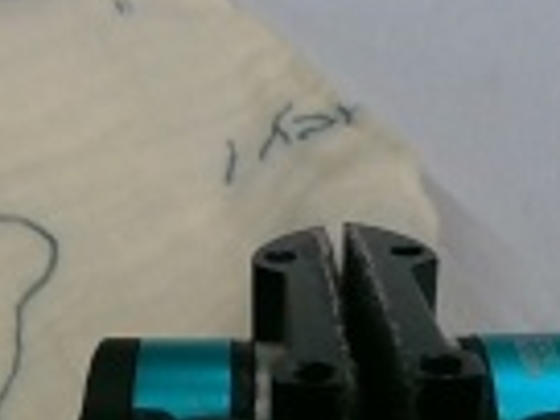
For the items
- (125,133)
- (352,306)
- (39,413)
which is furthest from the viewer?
(125,133)

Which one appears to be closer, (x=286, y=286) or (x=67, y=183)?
(x=286, y=286)

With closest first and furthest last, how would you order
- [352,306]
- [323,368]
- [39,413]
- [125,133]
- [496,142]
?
[323,368] → [352,306] → [39,413] → [496,142] → [125,133]

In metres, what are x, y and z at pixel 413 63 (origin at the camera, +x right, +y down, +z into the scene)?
(0.024, -0.026, 0.166)

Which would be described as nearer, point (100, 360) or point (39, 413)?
point (100, 360)

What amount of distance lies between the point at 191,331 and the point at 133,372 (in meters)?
0.05

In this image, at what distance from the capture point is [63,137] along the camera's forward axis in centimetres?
17.4

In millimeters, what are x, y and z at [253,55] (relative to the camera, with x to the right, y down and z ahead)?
(-5, -30, 176)

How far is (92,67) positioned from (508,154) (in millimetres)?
84

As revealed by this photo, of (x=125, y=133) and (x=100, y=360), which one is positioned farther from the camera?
(x=125, y=133)

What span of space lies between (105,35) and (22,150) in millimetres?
31

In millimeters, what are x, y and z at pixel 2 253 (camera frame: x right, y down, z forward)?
(-50, 8, 160)

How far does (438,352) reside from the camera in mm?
81

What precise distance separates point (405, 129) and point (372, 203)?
2.4 cm

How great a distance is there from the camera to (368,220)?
0.14 metres

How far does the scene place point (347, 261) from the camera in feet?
0.38

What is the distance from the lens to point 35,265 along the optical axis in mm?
158

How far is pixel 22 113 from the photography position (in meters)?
0.18

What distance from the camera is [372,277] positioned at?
0.10 m

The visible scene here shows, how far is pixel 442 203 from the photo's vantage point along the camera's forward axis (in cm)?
14.7

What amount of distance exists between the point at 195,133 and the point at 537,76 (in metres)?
0.06

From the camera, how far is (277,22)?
7.05 inches

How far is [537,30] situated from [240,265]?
0.223ft
